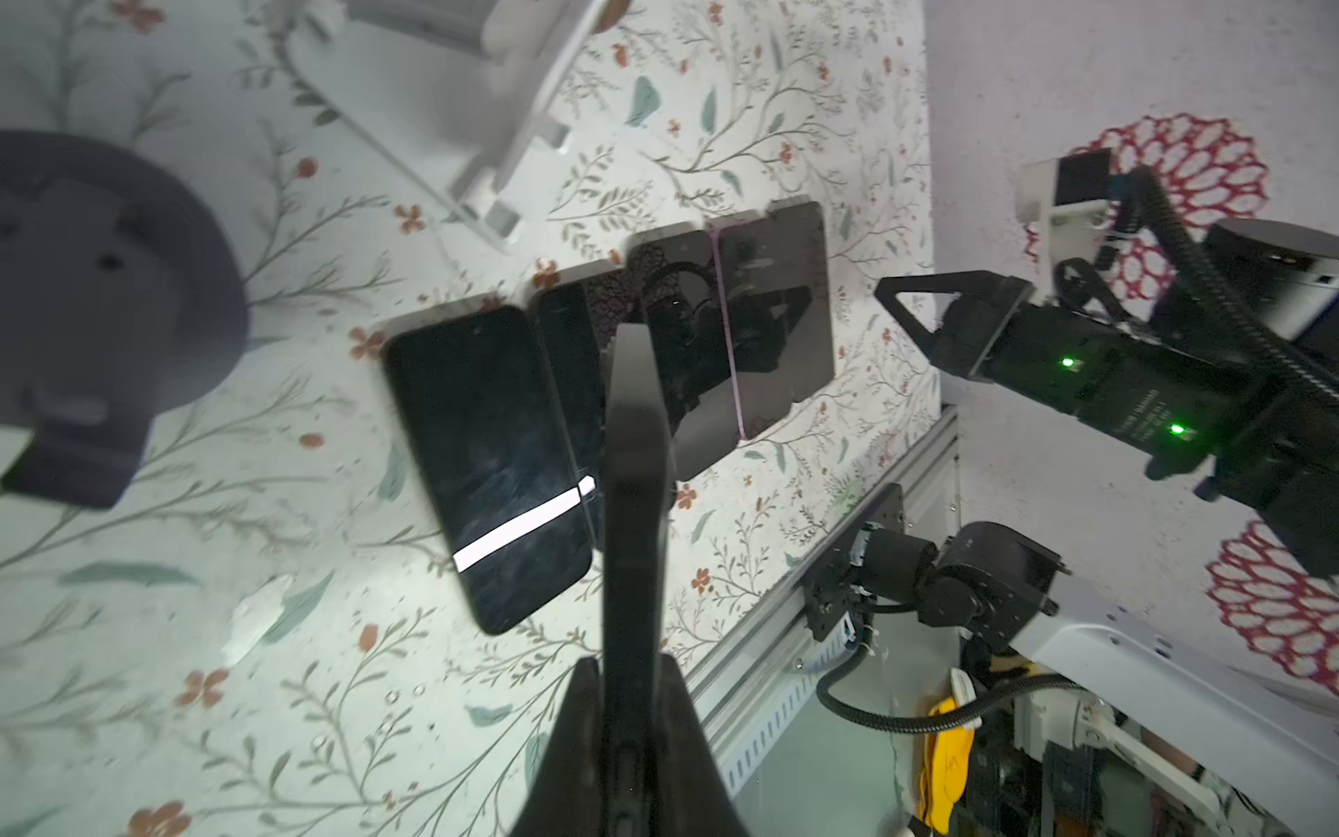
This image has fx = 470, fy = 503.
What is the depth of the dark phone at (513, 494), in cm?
23.1
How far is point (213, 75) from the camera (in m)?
0.161
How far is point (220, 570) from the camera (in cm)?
17.2
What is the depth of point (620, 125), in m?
0.270
